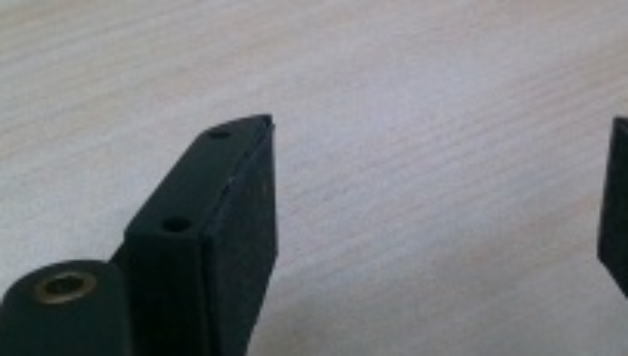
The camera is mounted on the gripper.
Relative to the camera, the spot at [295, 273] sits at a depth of 13 cm.
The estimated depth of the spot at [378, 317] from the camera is 12 cm.
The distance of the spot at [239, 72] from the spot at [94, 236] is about 4 cm.
